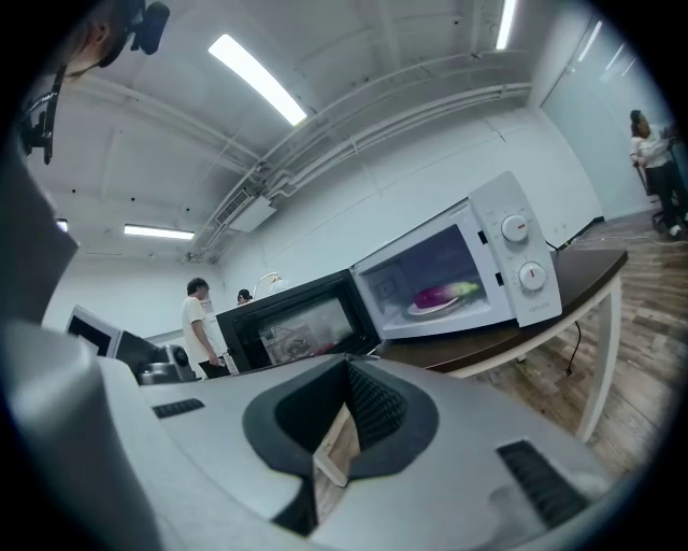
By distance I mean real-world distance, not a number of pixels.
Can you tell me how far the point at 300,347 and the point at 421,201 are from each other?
2.470 m

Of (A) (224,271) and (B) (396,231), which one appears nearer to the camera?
(B) (396,231)

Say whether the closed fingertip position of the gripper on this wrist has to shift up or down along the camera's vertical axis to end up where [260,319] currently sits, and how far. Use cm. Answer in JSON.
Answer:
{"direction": "down", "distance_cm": 4.6}

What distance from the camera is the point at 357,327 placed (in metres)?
0.426

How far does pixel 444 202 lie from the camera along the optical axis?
6.579 feet

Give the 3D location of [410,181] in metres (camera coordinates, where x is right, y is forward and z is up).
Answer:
(0.977, 2.163, 1.384)

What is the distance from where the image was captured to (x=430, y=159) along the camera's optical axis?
2.019 m

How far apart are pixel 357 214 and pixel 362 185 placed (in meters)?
0.497

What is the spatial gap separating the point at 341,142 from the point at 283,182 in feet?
3.755

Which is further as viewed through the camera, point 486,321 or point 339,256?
point 339,256

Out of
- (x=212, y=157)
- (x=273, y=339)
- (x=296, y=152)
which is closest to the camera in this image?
(x=273, y=339)

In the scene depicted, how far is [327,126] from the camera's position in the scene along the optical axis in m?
2.010

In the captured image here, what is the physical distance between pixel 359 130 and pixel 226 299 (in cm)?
485.2

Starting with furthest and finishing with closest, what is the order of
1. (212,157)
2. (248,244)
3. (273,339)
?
(248,244) → (212,157) → (273,339)

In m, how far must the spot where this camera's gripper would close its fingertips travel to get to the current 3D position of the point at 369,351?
0.343

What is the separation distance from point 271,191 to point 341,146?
1405 millimetres

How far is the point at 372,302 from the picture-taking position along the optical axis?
1.477ft

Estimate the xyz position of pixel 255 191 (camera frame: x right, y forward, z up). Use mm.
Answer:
(-1623, 2522, 1478)

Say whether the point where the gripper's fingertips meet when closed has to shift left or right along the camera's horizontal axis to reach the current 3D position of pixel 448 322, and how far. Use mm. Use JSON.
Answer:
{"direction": "right", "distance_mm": 227}

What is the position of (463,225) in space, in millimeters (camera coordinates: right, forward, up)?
(210, 244, 84)

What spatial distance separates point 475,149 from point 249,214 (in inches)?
158.75

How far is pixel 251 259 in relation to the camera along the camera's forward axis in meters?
3.442

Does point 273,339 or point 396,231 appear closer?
point 273,339

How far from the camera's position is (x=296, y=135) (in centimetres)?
202.5

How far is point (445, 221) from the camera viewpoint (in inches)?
10.40

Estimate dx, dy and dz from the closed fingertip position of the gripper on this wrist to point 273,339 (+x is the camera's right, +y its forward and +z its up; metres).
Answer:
(-0.150, 0.216, -0.092)

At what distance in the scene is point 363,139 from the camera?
6.594 ft
